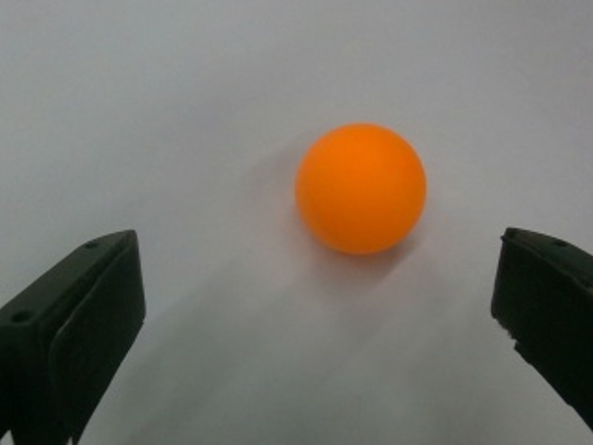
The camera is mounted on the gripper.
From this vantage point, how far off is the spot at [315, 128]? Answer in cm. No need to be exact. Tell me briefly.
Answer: The spot at [315, 128] is at a depth of 16 cm.
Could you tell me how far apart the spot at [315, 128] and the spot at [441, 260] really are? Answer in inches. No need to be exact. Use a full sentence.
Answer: The vector from the spot at [315, 128] to the spot at [441, 260] has a length of 3 in.
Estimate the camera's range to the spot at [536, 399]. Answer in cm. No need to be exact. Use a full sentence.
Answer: In this image, the depth of the spot at [536, 399] is roughly 12 cm.
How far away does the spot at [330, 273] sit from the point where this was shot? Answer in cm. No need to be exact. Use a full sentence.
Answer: In camera coordinates, the spot at [330, 273] has a depth of 13 cm.
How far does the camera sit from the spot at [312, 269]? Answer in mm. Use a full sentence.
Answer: From the viewpoint of this photo, the spot at [312, 269] is 134 mm away.
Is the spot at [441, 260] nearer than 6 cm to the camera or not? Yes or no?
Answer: no
